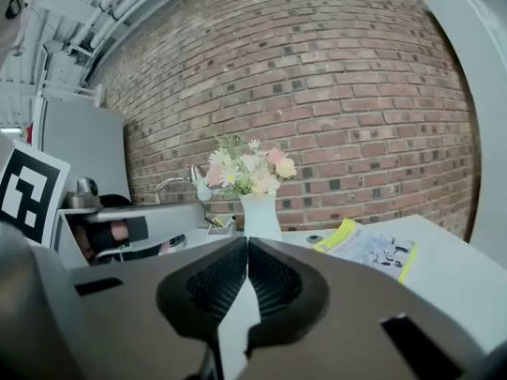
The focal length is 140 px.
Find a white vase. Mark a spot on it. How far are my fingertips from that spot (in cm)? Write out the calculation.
Where the fingertips would meet: at (240, 237), depth ≈ 10.7 cm
White vase: at (260, 217), depth ≈ 26.7 cm
Ahead = object depth − fingertip depth = 26.7 − 10.7 = 16.0 cm
Right of the fingertips ≈ 2.9 cm
Down from the fingertips ≈ 3.7 cm
Distance = √(ahead² + right² + down²) = √(16.0² + 2.9² + 3.7²) = 16.7 cm
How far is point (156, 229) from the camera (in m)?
0.10
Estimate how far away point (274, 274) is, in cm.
7.5
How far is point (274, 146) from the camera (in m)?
0.54
